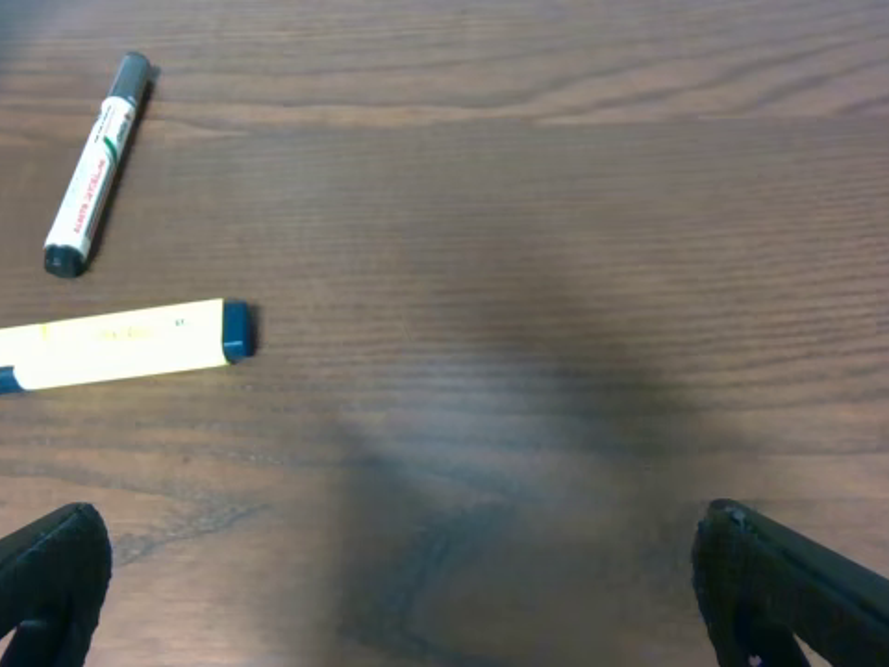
Along where the gripper points, the separation between its tips and the highlighter seen at x=89, y=349 is 0.12 m.
The end effector points straight at the marker seen at x=99, y=160 after shifting 0.13 m left and 0.03 m up.
Compared with the fingertips, the highlighter seen at x=89, y=349 sits off to the side by 0.11 m left.
For the fingertips to be even with the marker seen at x=99, y=160, the arm must advance 0.20 m.
